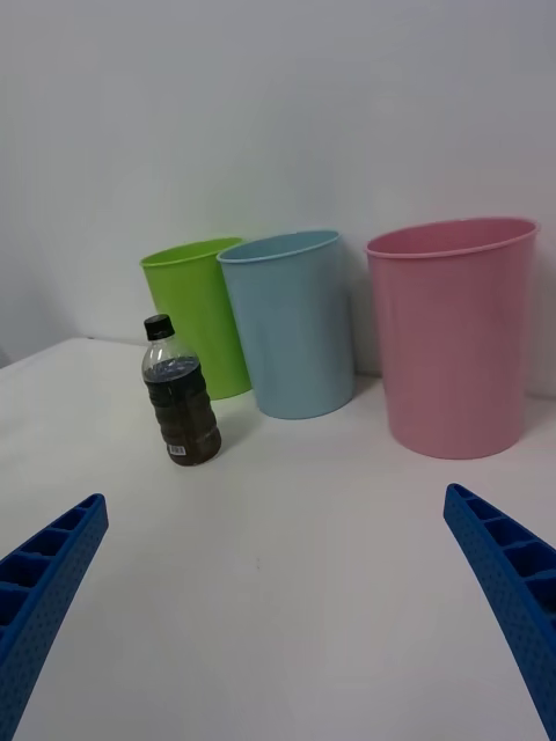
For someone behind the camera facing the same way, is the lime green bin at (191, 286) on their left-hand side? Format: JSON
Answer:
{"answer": "yes"}
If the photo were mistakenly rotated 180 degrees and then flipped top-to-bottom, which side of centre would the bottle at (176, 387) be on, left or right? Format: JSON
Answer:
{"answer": "right"}
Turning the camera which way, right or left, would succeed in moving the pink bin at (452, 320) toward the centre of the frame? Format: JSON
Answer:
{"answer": "right"}
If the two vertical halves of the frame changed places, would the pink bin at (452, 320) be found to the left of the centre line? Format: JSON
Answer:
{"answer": "yes"}
